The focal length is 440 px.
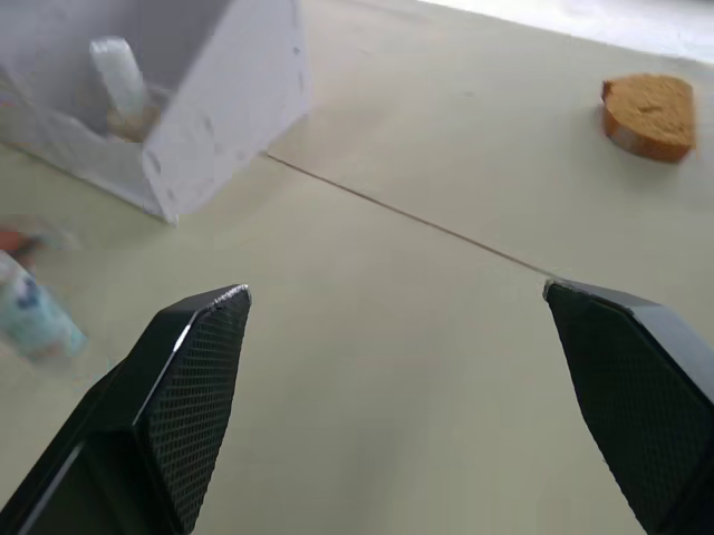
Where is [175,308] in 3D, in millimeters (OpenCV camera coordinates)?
(-31, 8, 76)

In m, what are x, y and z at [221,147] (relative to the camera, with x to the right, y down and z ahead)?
(-0.106, -0.090, 0.351)

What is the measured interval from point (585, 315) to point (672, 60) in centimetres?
60.9

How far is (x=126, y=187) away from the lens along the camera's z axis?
0.34 metres

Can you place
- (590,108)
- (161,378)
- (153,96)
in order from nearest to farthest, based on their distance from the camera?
(161,378)
(153,96)
(590,108)

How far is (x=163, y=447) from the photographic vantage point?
0.194ft

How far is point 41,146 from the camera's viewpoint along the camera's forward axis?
1.208 ft

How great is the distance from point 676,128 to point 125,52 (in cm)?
45.1

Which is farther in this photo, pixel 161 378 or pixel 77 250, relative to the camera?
pixel 77 250

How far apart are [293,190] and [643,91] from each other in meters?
0.36

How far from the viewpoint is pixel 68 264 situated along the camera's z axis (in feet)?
1.06

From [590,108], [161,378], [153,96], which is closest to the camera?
[161,378]

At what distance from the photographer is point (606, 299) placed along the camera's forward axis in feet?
0.26

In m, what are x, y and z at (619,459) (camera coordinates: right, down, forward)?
(0.045, 0.034, 0.072)

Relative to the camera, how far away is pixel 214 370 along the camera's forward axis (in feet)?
0.26

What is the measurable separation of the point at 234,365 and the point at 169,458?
0.101 feet

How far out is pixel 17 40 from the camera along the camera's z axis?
29.8 cm

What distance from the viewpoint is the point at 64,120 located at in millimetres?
324

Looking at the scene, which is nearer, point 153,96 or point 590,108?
point 153,96

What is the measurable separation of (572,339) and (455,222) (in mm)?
269

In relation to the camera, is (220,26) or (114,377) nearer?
(114,377)

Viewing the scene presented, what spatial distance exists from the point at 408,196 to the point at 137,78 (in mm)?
217

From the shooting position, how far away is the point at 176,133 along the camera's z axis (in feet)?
1.00
